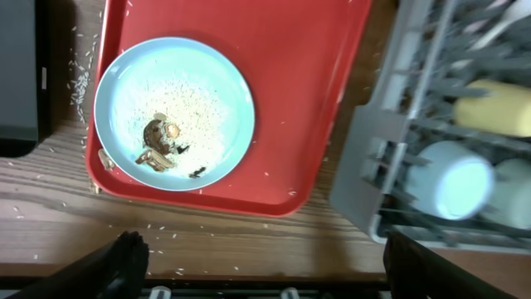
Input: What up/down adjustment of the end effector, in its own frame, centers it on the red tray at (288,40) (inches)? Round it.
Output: Up 2 in.
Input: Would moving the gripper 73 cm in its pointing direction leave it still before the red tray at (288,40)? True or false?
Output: False.
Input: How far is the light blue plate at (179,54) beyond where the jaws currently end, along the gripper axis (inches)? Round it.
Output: 11 in.
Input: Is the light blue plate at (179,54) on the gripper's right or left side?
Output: Left.
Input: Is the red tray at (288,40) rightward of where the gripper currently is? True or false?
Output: True.
